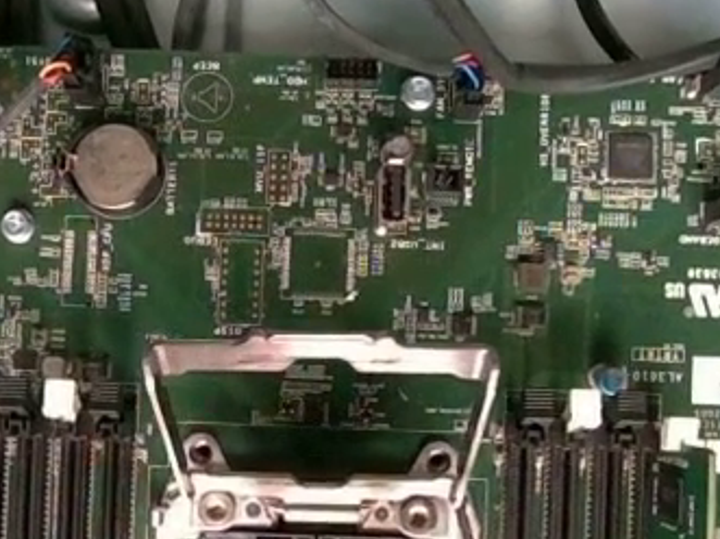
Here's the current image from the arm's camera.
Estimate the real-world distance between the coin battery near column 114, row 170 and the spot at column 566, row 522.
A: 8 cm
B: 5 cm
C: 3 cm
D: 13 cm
D: 13 cm
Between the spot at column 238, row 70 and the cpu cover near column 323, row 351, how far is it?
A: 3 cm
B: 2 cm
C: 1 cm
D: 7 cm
D: 7 cm
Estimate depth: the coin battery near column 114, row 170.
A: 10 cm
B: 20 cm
B: 20 cm
